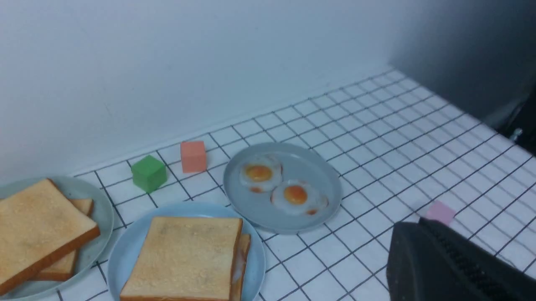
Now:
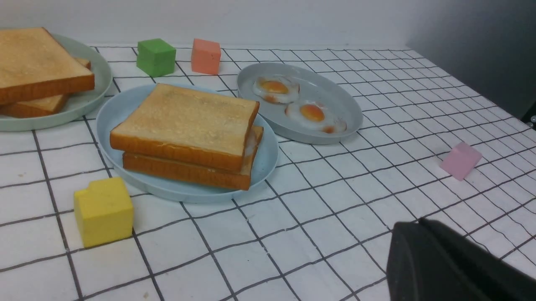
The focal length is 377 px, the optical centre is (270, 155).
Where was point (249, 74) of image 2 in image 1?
[235, 163]
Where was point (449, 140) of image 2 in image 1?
[429, 188]
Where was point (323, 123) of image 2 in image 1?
[305, 204]
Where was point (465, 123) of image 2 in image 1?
[445, 160]
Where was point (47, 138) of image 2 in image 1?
[70, 295]
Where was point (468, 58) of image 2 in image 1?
[454, 57]
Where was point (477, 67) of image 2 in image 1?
[466, 61]
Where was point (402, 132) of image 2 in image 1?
[382, 191]
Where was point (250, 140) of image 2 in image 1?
[237, 262]
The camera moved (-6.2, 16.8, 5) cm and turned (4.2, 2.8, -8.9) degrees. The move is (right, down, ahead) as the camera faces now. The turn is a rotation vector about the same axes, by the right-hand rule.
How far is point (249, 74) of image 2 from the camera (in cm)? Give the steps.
In image 1: (235, 163)
Lens distortion: small
Without the rotation = (235, 163) rotated by (-4.2, -2.8, 8.9) degrees = (213, 184)
Parallax in y = 184 − 74 = 110 px
Pixels from centre = 184 − 155 = 29 px
Depth = (focal length × move down − pixels from centre × move ahead) / parallax = (377 × 16.8 − 29 × 5) / 110 = (6333.6 − 145) / 110 = 6188.6 / 110 = 56.3 cm
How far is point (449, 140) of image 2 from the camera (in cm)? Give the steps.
In image 1: (429, 188)
Lens distortion: small
Without the rotation = (429, 188) rotated by (-4.2, -2.8, 8.9) degrees = (400, 238)
Parallax in y = 238 − 140 = 98 px
Pixels from centre = 238 − 155 = 83 px
Depth = (focal length × move down − pixels from centre × move ahead) / parallax = (377 × 16.8 − 83 × 5) / 98 = (6333.6 − 415) / 98 = 5918.6 / 98 = 60.4 cm
